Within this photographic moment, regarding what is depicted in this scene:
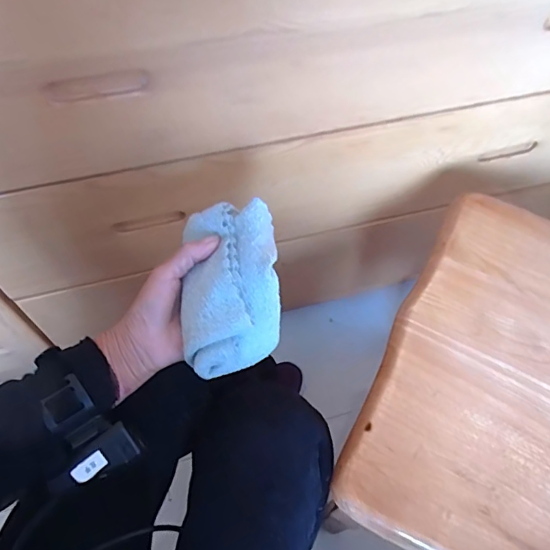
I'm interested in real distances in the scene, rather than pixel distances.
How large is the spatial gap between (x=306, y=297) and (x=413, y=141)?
0.36 metres

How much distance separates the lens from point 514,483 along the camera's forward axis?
1.351ft

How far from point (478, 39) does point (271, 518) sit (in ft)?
1.71

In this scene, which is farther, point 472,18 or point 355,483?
point 472,18

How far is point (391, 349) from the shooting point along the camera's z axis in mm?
485

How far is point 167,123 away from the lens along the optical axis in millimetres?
483

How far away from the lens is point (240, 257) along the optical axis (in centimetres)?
37.7

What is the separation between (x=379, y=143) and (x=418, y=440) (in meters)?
0.36

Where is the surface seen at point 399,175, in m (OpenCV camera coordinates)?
(0.176, -0.141, 0.659)

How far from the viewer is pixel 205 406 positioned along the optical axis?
1.458 feet

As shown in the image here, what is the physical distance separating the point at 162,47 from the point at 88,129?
11.6 cm

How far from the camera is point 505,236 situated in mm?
562

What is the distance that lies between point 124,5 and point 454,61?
35.0cm

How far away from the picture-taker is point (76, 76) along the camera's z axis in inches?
16.49

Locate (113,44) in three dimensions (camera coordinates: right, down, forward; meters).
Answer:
(-0.137, -0.197, 0.402)

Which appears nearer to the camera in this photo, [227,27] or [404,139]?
[227,27]

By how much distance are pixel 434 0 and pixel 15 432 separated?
522 millimetres

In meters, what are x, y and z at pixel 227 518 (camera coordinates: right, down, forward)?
(-0.041, 0.208, 0.399)

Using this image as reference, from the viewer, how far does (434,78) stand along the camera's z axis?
53.1cm

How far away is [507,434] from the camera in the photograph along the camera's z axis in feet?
1.42

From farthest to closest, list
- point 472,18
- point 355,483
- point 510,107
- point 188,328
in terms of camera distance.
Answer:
point 510,107
point 472,18
point 355,483
point 188,328

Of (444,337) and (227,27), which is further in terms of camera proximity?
(444,337)

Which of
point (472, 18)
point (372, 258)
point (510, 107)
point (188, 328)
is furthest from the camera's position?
point (372, 258)
